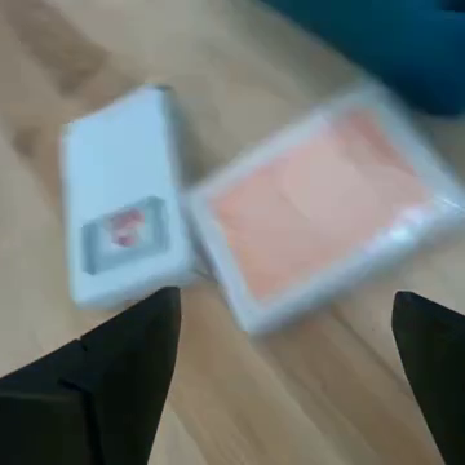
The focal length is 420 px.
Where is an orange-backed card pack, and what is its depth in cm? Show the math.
Location: (327, 202)
Edge pixels: (214, 272), (426, 143)
Size in pixels = √((426 - 214)² + (272 - 143)²) = 248 px
Physical size ≈ 9.3 cm
Distance = focal length × physical size / size in pixels = 420 × 9.3 / 248 = 15.8 cm
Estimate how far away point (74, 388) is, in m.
0.058
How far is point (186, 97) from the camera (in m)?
0.223
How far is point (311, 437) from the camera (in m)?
0.156
